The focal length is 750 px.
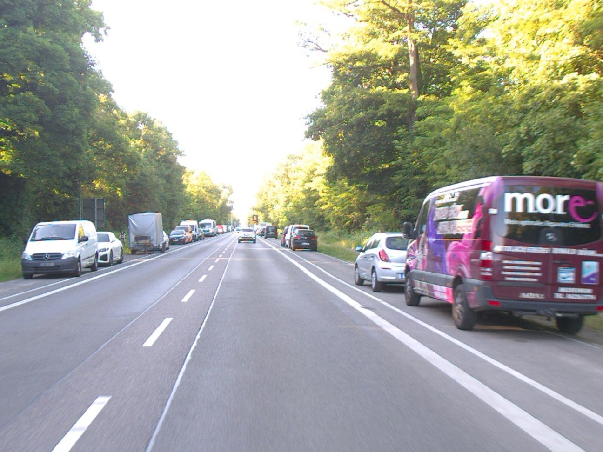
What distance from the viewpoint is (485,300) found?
36.6 feet

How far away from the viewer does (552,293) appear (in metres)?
11.2

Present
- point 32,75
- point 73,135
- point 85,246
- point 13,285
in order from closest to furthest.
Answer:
point 13,285 → point 85,246 → point 32,75 → point 73,135

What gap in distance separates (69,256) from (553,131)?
641 inches

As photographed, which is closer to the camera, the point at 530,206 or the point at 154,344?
the point at 154,344

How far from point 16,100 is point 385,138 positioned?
69.2 ft

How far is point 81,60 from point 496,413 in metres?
41.3

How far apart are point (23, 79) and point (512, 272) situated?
3440 cm

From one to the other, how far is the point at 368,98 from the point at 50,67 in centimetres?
1839

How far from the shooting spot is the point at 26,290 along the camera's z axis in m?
20.0

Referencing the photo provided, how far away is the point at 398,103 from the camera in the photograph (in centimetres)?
4612

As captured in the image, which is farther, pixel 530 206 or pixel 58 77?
pixel 58 77

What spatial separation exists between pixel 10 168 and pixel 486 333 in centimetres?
3448

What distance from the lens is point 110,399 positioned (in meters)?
6.58

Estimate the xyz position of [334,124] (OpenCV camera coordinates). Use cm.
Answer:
(206, -606, 4709)

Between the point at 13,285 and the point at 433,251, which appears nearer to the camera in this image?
the point at 433,251

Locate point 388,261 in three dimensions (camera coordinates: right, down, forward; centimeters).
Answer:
(219, 85, 1909)

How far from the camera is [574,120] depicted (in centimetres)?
2534

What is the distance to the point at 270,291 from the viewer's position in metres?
18.6

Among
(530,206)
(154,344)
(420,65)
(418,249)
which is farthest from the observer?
(420,65)

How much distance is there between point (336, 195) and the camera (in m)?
73.3

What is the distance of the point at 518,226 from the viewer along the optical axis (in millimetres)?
11166

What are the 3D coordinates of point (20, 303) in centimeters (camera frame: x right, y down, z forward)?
(-604, 160, 1587)
